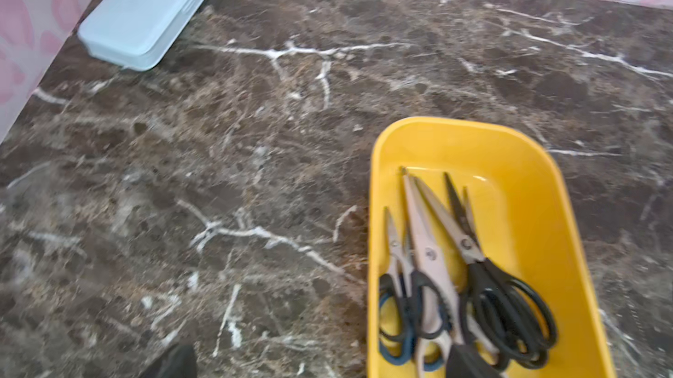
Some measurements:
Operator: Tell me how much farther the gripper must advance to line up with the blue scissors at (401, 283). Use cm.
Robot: Around 14.1 cm to go.
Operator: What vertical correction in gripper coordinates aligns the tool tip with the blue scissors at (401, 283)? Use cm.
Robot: Move the gripper 10.4 cm down.
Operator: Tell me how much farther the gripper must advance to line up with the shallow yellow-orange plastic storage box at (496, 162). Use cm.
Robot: Looks like 22.2 cm.
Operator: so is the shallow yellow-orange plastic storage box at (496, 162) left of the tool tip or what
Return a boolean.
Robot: False
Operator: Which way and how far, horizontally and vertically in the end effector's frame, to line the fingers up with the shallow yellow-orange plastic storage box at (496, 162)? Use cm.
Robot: Shift 17.6 cm right and 3.2 cm down.
